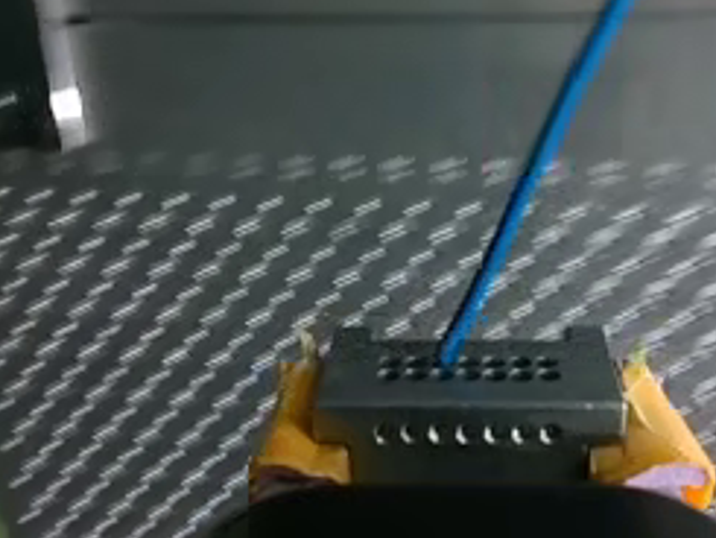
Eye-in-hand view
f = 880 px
The distance from the camera to the spot at (112, 59) comes out to 350 mm.
The spot at (1, 431) is at a depth of 429 mm.
distance from the spot at (369, 305) to the spot at (59, 255) is roughly 135 mm
The front-to-back separation from the spot at (431, 413) back to the spot at (59, 255) is 271 mm.
The distance of the spot at (673, 244) from the spot at (539, 311) is about 57 mm.
